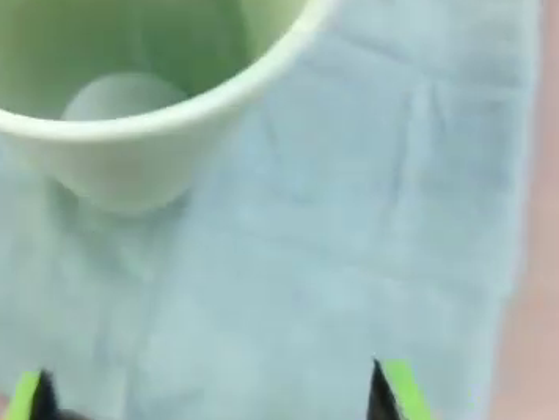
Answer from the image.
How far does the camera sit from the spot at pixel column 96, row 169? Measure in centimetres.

11.3

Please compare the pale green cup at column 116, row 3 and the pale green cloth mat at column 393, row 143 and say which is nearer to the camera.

pale green cup

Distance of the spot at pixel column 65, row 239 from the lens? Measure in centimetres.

23.1

